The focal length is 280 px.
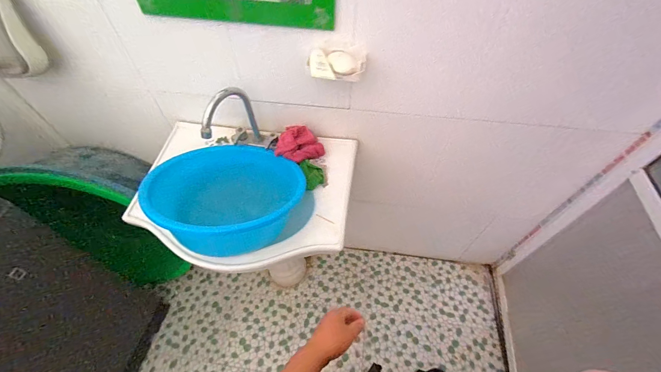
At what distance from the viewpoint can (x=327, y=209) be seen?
0.762 m

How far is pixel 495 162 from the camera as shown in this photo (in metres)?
1.236

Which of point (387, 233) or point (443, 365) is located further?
point (387, 233)

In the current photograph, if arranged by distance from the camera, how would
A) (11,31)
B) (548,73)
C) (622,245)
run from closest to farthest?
1. (11,31)
2. (622,245)
3. (548,73)

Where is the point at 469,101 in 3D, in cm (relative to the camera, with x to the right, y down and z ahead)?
(59.4, -36.2, 121.5)

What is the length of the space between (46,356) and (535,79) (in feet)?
6.518

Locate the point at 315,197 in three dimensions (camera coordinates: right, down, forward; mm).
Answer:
(-42, 33, 787)

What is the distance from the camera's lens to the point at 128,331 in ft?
3.980

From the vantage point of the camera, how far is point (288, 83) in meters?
0.798

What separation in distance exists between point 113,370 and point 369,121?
4.994 feet

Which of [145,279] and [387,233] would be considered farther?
[387,233]

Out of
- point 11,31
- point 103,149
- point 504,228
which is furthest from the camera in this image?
point 504,228

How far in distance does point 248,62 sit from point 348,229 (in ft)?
3.633

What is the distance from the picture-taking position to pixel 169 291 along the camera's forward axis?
4.424 ft

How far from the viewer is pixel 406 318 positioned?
1287 millimetres

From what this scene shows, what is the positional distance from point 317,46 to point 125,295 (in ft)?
4.395

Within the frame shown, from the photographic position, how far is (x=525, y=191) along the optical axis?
119.1cm

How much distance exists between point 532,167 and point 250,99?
42.66 inches

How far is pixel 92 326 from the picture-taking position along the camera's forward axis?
1147 millimetres

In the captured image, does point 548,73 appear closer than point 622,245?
No

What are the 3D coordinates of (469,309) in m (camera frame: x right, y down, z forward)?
(0.641, 0.568, 1.309)

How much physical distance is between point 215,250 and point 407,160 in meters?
1.099

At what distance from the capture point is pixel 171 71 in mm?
792
